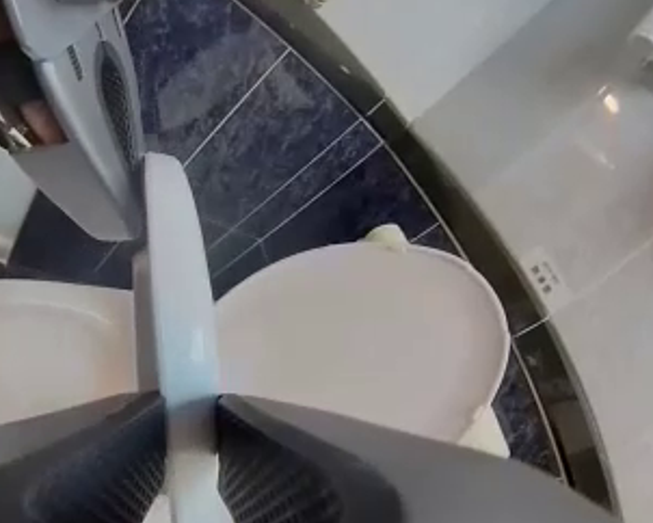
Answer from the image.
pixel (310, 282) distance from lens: 49 cm
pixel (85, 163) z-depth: 9 cm
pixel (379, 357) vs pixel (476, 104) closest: Pixel (379, 357)
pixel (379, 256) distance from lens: 47 cm
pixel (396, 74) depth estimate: 59 cm
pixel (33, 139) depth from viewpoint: 7 cm
